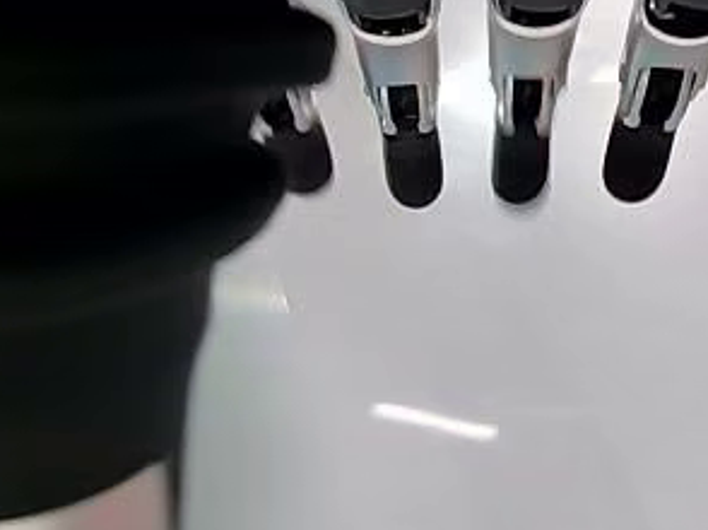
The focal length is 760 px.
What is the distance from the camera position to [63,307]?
53 mm

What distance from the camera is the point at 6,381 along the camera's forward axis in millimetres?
55

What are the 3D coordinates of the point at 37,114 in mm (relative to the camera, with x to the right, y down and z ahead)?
(-18, -9, 50)

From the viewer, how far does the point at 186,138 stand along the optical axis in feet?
0.184

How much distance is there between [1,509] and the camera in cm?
8.5

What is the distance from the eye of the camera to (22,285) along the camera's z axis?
0.167 ft

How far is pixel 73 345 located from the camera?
0.181 feet

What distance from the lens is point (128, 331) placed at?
5.8 centimetres

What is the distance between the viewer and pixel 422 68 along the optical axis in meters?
0.182

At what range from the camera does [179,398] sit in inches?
3.43

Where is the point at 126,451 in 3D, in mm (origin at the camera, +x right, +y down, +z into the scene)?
(-25, 21, 88)

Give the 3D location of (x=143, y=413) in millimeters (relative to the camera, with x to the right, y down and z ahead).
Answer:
(-19, 13, 71)

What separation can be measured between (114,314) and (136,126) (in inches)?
0.50
